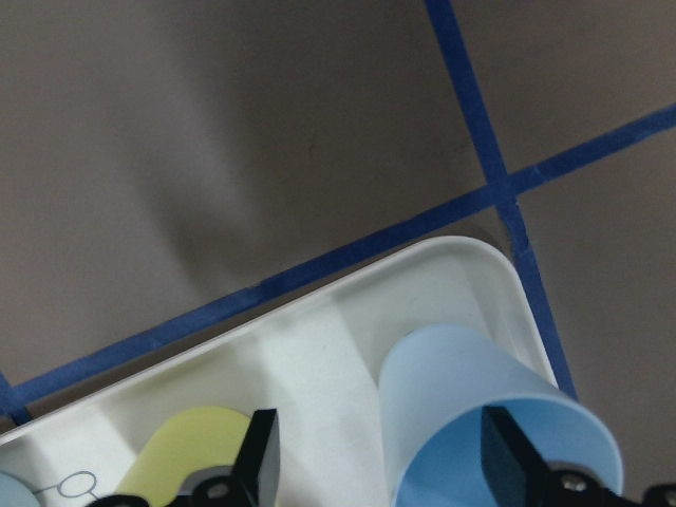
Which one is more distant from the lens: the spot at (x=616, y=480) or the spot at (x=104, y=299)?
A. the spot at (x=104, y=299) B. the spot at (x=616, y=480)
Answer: A
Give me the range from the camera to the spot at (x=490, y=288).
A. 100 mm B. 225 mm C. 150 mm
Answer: B
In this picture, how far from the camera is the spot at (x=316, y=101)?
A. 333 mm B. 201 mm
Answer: B
